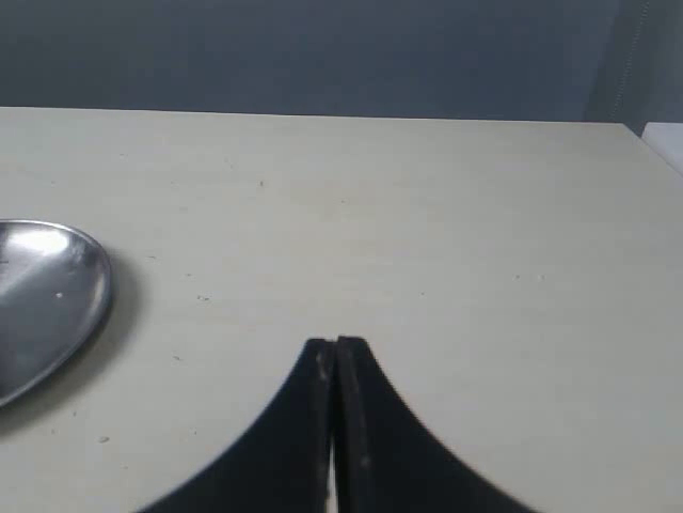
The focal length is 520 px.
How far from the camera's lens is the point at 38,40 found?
2.618ft

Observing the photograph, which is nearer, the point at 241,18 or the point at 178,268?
the point at 178,268

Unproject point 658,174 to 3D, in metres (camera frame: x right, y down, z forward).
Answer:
(0.344, -0.065, 0.573)

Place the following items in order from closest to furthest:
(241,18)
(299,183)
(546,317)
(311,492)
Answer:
(311,492), (546,317), (299,183), (241,18)

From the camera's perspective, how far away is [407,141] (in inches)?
24.52

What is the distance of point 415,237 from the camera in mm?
463

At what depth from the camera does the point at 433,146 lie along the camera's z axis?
2.014 ft

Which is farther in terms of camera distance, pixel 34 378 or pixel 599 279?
pixel 599 279

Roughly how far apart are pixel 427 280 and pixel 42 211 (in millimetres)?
350

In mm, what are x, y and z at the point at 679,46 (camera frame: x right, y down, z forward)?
(523, -290, 818)

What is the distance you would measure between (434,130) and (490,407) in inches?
15.96

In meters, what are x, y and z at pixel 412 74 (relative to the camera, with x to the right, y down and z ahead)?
(0.119, -0.265, 0.870)

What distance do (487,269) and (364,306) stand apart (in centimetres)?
11.2

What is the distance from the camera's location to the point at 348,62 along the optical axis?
85.0 centimetres

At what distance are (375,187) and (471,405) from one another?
26.5 centimetres

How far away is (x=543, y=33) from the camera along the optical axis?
2.813 feet

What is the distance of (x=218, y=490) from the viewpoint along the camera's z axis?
0.205 ft

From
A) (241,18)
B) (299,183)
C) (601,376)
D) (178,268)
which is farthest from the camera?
(241,18)

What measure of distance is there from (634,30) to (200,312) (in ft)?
2.75

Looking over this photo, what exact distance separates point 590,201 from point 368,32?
18.19 inches

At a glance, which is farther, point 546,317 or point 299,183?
point 299,183

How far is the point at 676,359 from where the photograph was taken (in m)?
0.36

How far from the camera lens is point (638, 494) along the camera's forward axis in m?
0.28
